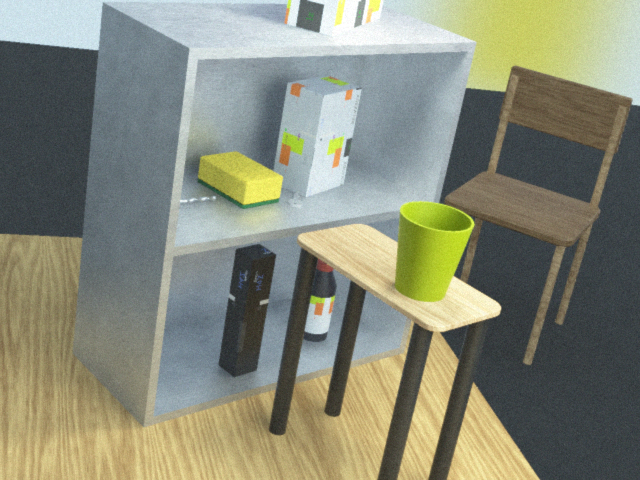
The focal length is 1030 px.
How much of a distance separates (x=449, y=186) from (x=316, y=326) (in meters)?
3.297

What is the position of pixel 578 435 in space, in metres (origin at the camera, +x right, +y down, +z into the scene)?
(0.765, 0.578, 3.054)

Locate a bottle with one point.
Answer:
(320, 303)

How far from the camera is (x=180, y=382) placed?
149.9cm

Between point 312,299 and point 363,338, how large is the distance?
12.8cm

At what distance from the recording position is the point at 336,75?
1650 mm

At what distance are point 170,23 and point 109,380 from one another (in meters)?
0.514

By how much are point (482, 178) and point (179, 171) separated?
2.472m

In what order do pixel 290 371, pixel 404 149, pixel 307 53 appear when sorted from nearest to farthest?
pixel 307 53, pixel 290 371, pixel 404 149

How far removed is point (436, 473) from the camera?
1.356 metres

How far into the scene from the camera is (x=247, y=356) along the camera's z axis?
153.6cm

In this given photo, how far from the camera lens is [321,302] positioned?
1.646 m

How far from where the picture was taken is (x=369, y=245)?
1.359m

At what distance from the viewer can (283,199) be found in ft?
4.983

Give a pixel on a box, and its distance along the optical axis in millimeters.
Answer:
[246, 309], 1491 millimeters

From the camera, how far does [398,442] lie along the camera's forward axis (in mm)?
1254

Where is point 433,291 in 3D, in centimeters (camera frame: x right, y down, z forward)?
(13.5, 6.1, 122.6)

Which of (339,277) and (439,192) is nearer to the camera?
(439,192)

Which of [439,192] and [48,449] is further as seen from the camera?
[439,192]
